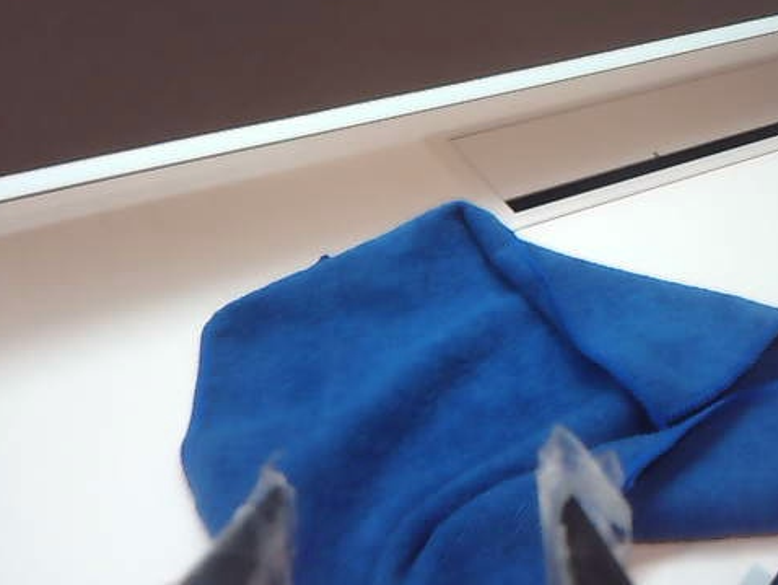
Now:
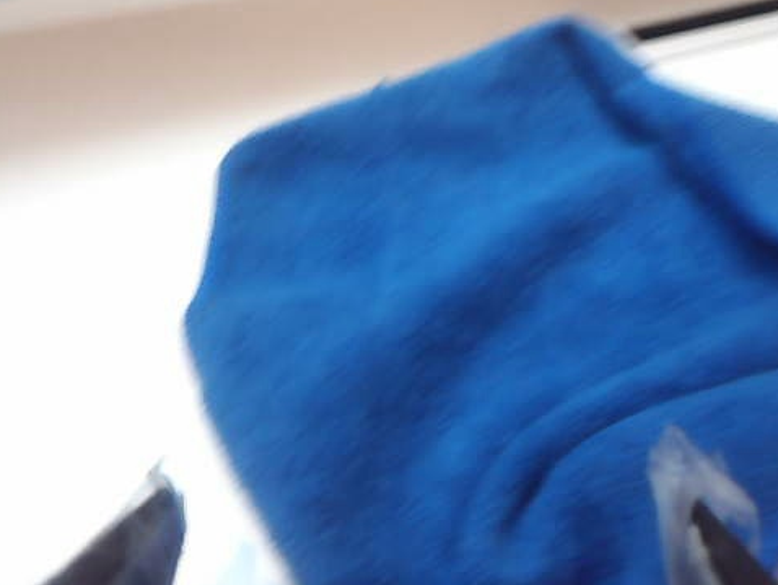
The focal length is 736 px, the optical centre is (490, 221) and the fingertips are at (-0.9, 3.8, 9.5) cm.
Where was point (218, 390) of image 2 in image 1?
[208, 499]
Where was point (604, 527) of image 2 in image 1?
[463, 567]
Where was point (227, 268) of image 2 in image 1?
[210, 408]
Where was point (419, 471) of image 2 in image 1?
[347, 544]
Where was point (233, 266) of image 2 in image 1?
[215, 407]
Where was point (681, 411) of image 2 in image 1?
[519, 484]
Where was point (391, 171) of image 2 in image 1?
[331, 326]
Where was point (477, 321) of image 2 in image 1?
[389, 435]
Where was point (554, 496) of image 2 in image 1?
[434, 548]
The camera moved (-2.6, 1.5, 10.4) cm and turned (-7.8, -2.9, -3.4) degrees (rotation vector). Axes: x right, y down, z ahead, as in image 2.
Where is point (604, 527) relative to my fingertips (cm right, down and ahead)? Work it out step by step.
Match in image 1: (463, 567)
Lens distortion: small
Without the rotation = (463, 567) rotated by (7.8, 2.9, 3.4) degrees = (484, 450)
Shift in x = 484 − 604 = -120 px
Pixels from centre = 484 − 490 = -6 px
Depth = (focal length × move right − pixels from centre × move ahead) / shift = (736 × (-2.6) − (-6) × 10.4) / (-120) = (-1913.6 − (-62.4)) / (-120) = -1851.2 / (-120) = 15.4 cm
Right of the camera = (x − centre x) × depth / focal length = (604 − 490) × 15.4 / 736 = 2.4 cm
Down from the camera = (y − centre y) × depth / focal length = (527 − 221) × 15.4 / 736 = 6.4 cm
Offset = (right, down, depth) − fingertips = (2.4, 6.4, 15.4) − (-0.9, 3.8, 9.5) = (3.3, 2.6, 5.9) cm
Between the fingers? no
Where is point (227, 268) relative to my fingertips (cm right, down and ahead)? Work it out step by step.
Match in image 1: (210, 408)
Lens distortion: small, but there's too little parallax to triangulate reliably
Depth by eye ≈ 22.4 cm
Right of the camera = (x − centre x) × depth / focal length = (227 − 490) × 22.4 / 736 = -8.0 cm
Down from the camera = (y − centre y) × depth / focal length = (268 − 221) × 22.4 / 736 = 1.4 cm
Offset = (right, down, depth) − fingertips = (-8.0, 1.4, 22.4) − (-0.9, 3.8, 9.5) = (-7.1, -2.4, 12.9) cm
Between the fingers? no
